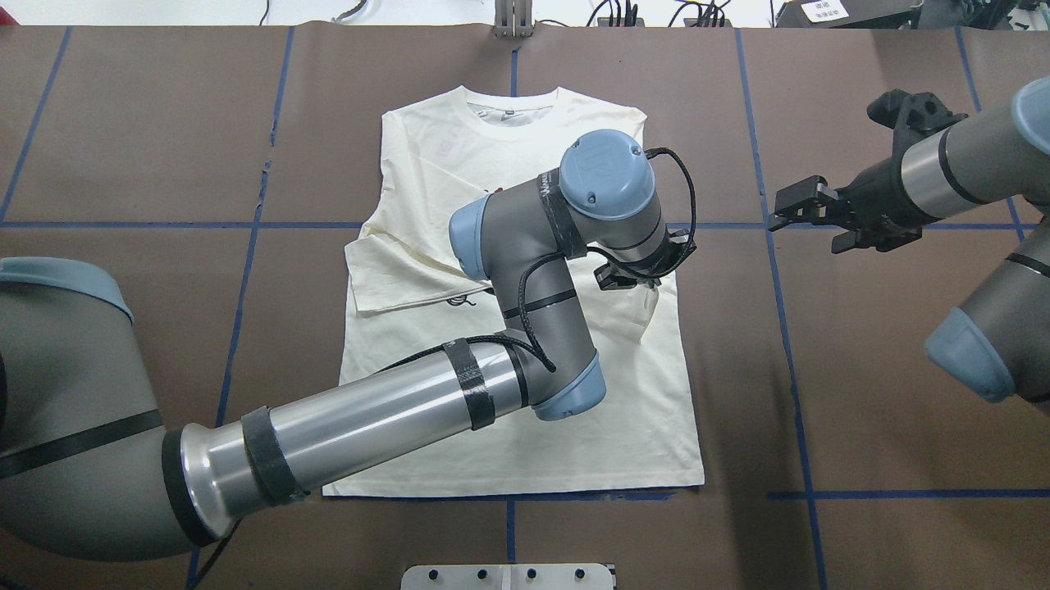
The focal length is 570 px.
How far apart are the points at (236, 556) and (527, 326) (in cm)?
52.1
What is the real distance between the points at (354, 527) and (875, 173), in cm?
72.4
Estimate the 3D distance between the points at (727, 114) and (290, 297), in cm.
77.1
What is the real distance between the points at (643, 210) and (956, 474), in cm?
63.3
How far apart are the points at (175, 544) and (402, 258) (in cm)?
49.7
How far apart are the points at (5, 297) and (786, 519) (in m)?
0.838
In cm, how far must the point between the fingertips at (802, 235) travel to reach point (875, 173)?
15.2
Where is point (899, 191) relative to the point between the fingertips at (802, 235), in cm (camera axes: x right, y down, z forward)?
1.8, -2.6, -15.5
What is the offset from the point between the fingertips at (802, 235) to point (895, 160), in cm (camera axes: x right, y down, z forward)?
0.8, -5.4, -16.5
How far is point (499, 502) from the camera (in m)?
0.757
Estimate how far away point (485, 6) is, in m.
1.198
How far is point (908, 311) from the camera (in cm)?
85.6
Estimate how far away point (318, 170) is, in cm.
93.2
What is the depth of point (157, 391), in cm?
79.8
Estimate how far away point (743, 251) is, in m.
0.891
